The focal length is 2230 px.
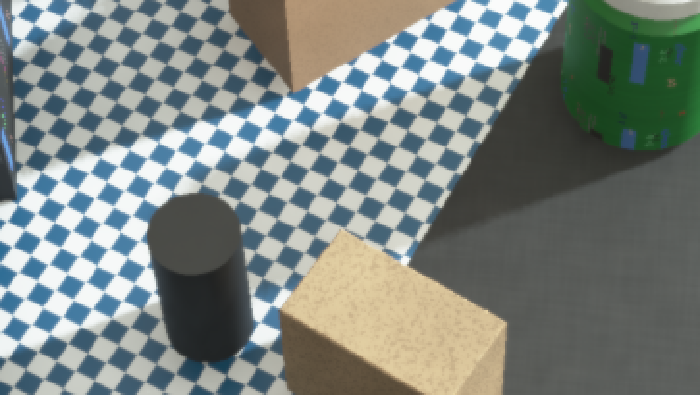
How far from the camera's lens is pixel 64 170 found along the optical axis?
0.996 metres

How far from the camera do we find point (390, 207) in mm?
981

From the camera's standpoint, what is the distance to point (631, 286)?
95.8cm

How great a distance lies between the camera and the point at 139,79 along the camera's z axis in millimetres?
1020

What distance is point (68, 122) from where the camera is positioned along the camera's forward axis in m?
1.009

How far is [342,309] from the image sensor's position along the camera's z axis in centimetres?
87.5
